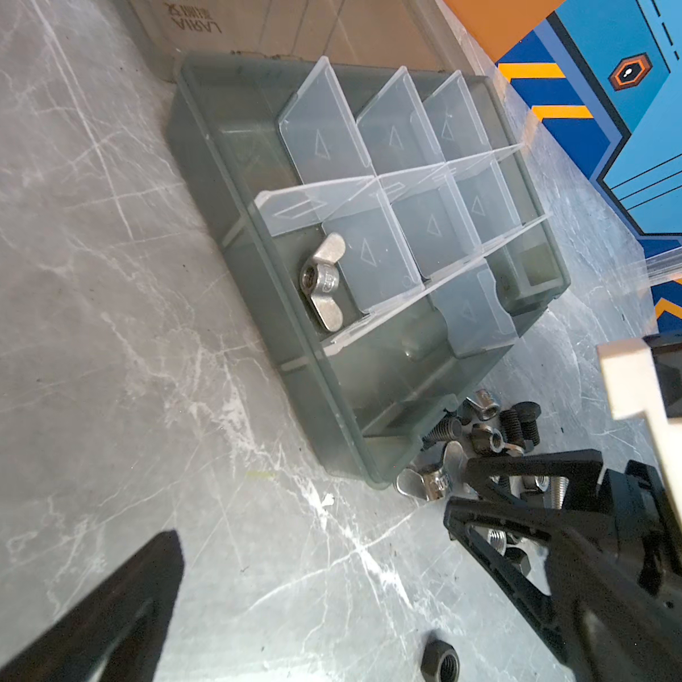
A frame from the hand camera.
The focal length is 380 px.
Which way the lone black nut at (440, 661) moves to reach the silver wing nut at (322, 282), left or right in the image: left.
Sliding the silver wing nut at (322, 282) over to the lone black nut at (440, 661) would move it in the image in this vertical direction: down.
